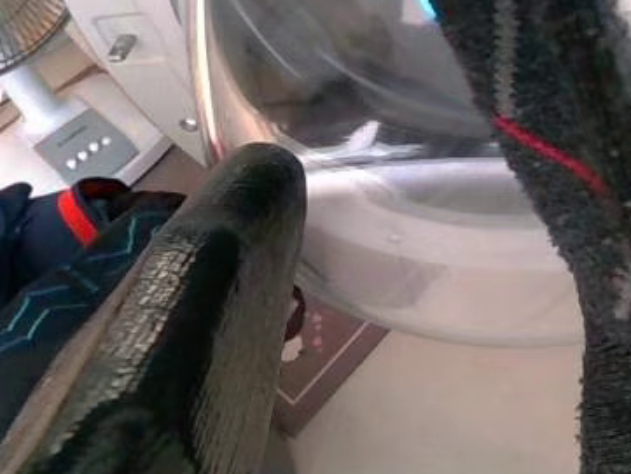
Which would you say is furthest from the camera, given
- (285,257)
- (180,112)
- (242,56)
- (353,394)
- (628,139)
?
(353,394)

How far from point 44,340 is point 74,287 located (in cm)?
4.0

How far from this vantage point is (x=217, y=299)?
2.60 inches

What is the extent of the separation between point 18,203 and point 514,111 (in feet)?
1.728

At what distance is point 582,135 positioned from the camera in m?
0.055

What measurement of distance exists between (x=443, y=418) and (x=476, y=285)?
1.344 ft

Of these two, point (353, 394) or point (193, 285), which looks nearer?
point (193, 285)

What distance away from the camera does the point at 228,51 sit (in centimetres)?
28.5

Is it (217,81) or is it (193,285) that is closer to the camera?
(193,285)

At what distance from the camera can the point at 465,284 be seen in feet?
1.074

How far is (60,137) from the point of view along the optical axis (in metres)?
0.999

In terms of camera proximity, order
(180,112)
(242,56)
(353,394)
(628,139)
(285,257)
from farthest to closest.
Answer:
1. (353,394)
2. (180,112)
3. (242,56)
4. (285,257)
5. (628,139)

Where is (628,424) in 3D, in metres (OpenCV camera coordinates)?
(0.037, 0.022, 0.083)

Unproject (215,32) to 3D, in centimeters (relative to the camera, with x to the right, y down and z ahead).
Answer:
(-3.9, -8.1, 28.1)

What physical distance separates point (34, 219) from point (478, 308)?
1.078 feet

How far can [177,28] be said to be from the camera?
36.9 centimetres

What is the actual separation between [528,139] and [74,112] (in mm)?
1035

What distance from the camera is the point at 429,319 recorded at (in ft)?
1.150

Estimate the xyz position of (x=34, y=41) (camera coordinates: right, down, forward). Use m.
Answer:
(-0.305, -0.216, 0.807)

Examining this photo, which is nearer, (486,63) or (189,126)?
(486,63)

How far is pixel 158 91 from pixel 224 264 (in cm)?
36.2

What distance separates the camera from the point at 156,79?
403 millimetres

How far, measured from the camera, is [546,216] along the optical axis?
0.217 feet
